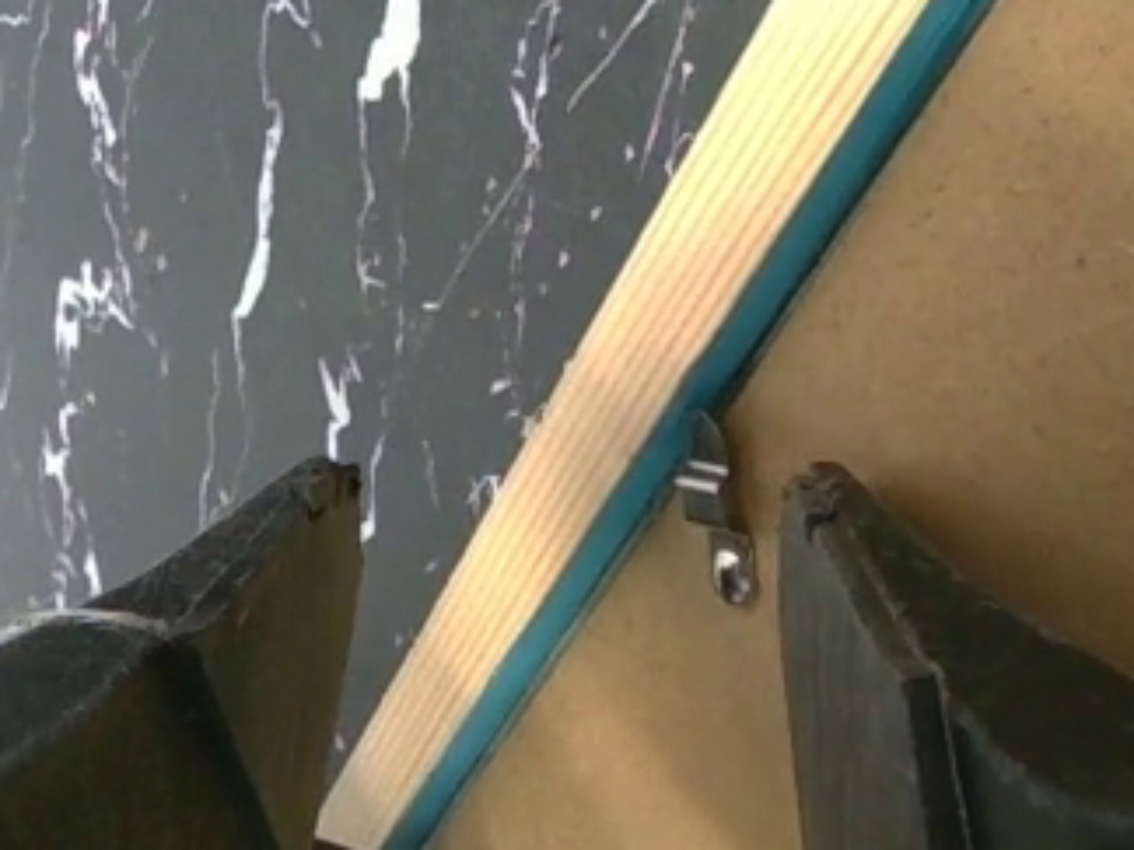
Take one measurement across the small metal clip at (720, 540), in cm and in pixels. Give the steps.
Physical size ≈ 2.0 cm
Opposite edges: (691, 428), (737, 604)
Size in the image = sqrt((737 - 691)^2 + (604 - 428)^2) = 182 px
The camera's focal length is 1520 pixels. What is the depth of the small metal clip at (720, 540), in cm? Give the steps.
Depth = focal length * physical size / size in the image = 1520 * 2.0 / 182 = 16.7 cm
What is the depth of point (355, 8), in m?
0.246
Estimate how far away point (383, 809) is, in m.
0.244
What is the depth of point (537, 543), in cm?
19.5
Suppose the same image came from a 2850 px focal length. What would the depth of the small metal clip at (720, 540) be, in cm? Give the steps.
Depth = focal length * physical size / size in the image = 2850 * 2.0 / 182 = 31.3 cm
